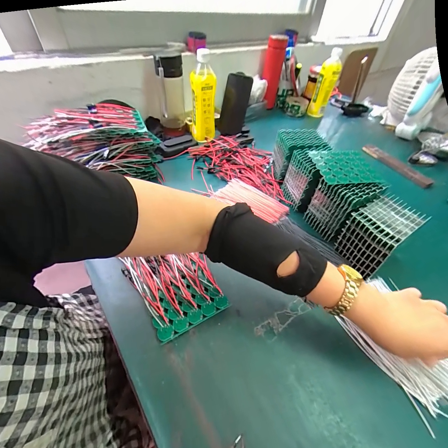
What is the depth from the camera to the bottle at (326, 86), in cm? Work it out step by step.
Edge pixels: (338, 47), (315, 117)
Actual size across the line of sight ≈ 25.4 cm
Size in pixels = √((338 - 315)² + (117 - 47)²) = 74 px
Focal length ≈ 230 px
Distance from the camera = focal length × actual size / size in pixels = 230 × 25.4 / 74 = 78.9 cm
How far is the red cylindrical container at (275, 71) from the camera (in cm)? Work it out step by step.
Edge pixels: (283, 34), (267, 109)
Actual size across the line of sight ≈ 25.3 cm
Size in pixels = √((283 - 267)² + (109 - 34)²) = 77 px
Distance from the camera = focal length × actual size / size in pixels = 230 × 25.3 / 77 = 75.6 cm
